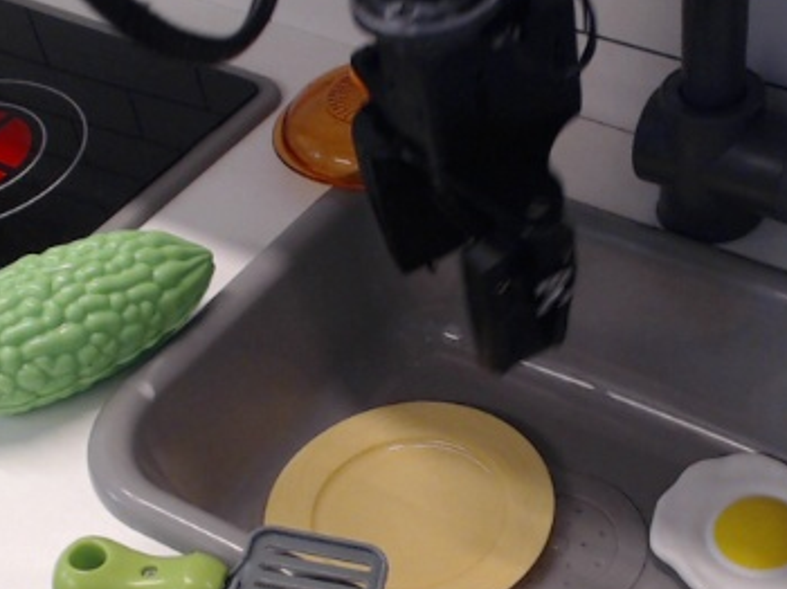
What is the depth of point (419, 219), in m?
0.427
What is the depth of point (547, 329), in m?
0.403
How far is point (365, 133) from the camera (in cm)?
40.2
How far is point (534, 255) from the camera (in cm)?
35.7
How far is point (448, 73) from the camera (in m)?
0.345
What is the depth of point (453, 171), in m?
0.363
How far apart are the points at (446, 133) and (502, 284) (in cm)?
4.2
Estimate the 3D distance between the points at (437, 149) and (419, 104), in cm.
1.3
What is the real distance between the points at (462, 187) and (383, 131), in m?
0.055
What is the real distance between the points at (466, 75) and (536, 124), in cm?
3.1
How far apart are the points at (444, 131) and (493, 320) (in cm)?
5.3
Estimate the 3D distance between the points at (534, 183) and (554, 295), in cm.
3.0
